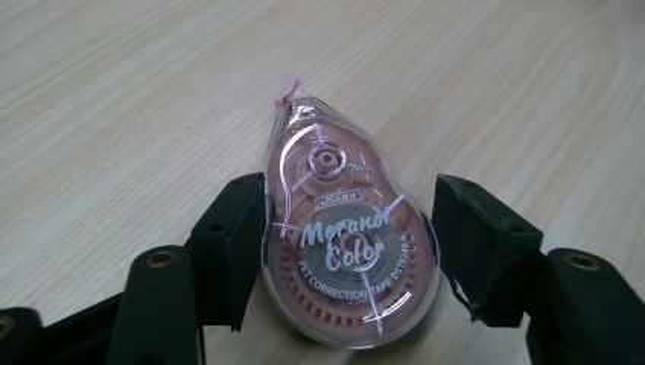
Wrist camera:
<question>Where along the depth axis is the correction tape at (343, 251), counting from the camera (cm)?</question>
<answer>about 8.0 cm</answer>
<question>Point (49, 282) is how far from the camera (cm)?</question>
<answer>about 10.0 cm</answer>
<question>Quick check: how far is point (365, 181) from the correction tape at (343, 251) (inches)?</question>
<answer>about 0.8 in</answer>
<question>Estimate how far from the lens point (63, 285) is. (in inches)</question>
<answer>about 3.9 in</answer>
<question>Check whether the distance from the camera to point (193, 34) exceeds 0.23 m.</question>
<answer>no</answer>
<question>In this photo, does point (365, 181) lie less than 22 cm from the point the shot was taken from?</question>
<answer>yes</answer>
